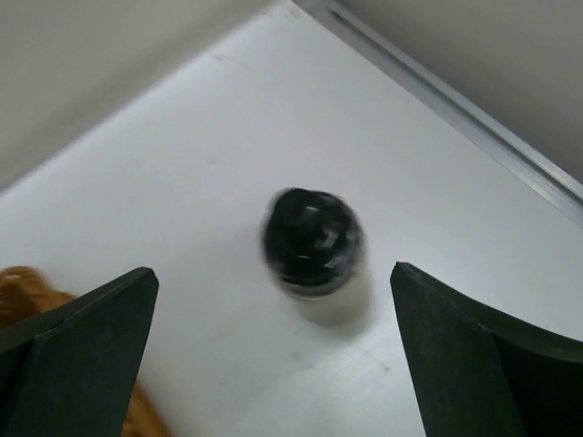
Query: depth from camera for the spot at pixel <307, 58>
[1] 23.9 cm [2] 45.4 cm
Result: [2]
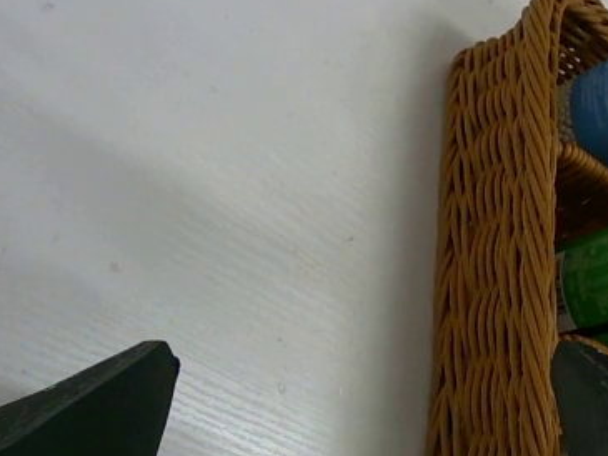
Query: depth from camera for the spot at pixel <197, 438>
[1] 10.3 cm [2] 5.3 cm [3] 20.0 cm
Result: [3]
